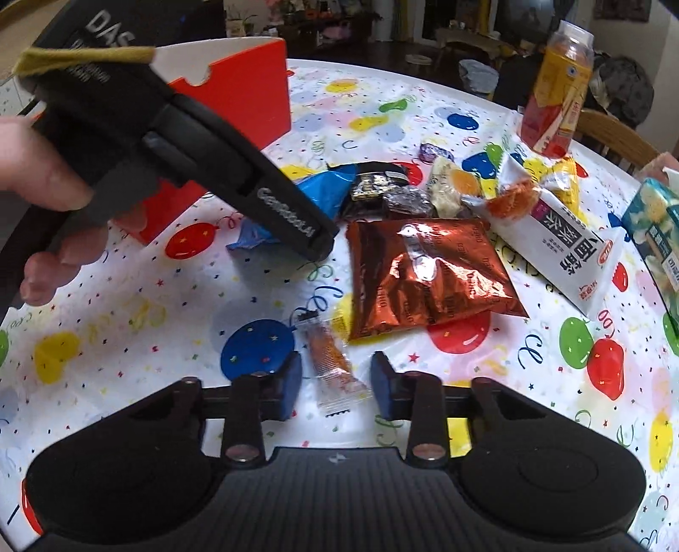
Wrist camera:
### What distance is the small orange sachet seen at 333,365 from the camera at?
0.168 meters

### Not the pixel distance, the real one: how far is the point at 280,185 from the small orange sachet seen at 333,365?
0.103 meters

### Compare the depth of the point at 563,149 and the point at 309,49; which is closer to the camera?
the point at 563,149

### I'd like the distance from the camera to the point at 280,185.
0.102 meters

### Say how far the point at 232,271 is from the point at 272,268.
0.027 meters

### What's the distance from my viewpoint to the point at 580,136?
0.529 meters

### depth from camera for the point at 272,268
0.208 meters

